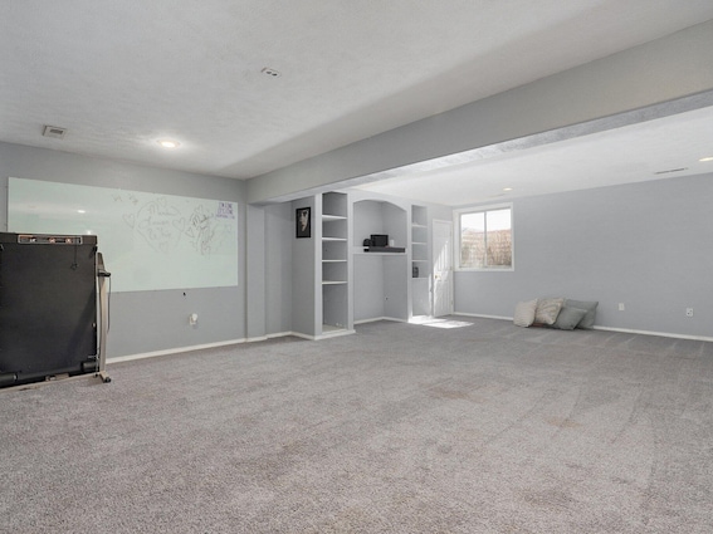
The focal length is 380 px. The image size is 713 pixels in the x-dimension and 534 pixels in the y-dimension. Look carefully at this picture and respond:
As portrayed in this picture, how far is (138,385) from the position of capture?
3642 millimetres

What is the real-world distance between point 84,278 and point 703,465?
200 inches

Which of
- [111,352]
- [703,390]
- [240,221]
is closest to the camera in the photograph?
[703,390]

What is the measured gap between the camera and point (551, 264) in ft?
23.2

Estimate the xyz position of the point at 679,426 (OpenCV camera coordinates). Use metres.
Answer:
(2.19, 1.08, 2.56)

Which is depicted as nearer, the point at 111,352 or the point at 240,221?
the point at 111,352

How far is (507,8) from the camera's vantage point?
75.3 inches

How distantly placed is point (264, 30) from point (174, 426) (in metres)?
2.58

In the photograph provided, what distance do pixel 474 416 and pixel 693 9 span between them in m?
2.68

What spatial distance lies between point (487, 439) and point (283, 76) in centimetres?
275

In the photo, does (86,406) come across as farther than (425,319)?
No

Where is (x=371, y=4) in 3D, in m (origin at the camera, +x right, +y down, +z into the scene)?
(0.08, -1.29, 1.88)

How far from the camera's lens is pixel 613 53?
7.61ft

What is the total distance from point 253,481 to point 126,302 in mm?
3589

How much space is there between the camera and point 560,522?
1629mm

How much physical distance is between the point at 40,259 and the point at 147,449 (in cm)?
253

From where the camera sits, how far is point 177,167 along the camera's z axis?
5021 millimetres

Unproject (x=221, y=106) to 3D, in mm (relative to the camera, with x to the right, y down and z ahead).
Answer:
(-1081, -1297, 3109)

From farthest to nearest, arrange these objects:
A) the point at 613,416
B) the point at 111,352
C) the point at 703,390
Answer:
the point at 111,352, the point at 703,390, the point at 613,416

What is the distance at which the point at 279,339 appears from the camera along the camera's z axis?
227 inches

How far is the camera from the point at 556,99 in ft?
8.45

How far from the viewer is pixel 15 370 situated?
11.7ft
